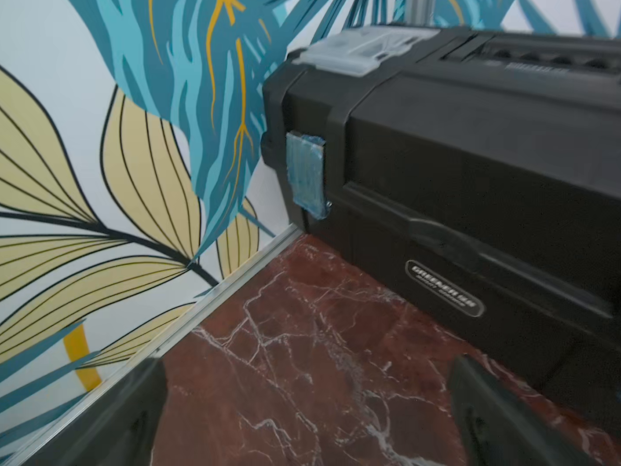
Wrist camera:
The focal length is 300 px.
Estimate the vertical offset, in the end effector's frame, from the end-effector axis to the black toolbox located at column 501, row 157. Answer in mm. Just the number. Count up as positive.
38
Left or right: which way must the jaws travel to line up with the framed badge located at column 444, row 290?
right
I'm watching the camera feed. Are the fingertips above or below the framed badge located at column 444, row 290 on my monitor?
Below.
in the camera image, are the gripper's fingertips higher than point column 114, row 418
Yes.
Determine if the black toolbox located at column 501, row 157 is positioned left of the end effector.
No.
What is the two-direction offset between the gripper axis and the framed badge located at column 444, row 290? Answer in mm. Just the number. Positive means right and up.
107, -72
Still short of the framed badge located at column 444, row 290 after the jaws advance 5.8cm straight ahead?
Yes.
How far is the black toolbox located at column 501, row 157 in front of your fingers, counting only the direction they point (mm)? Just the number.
84
